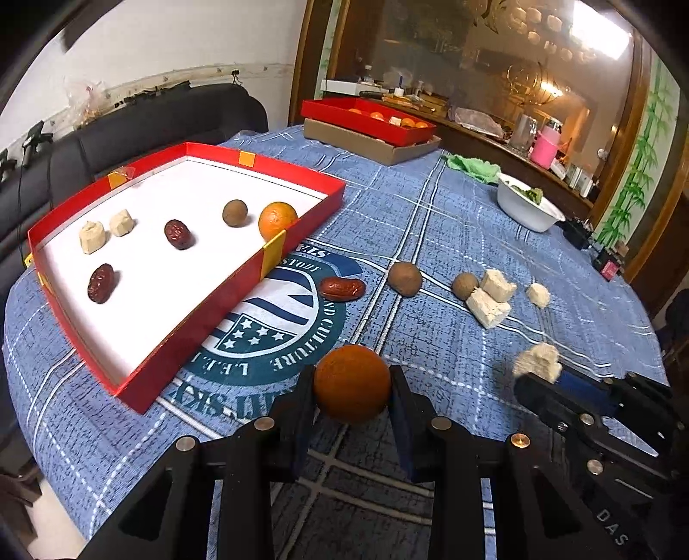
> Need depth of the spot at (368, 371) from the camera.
101 mm.
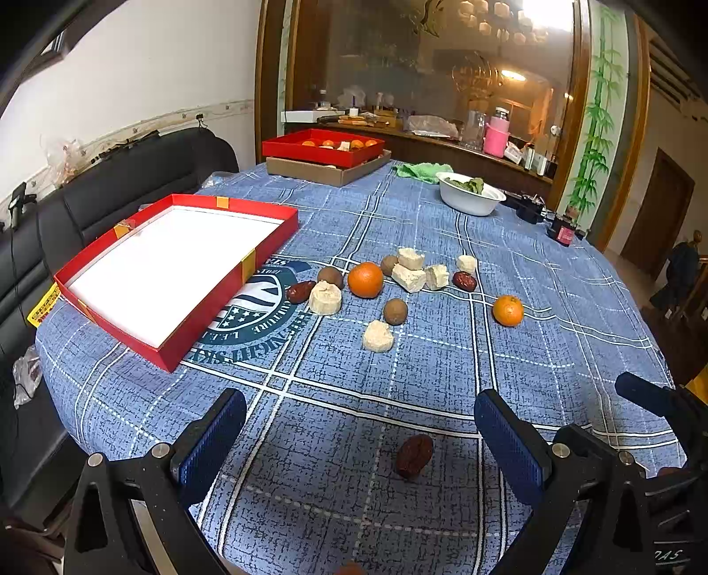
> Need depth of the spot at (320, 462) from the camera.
141 mm.
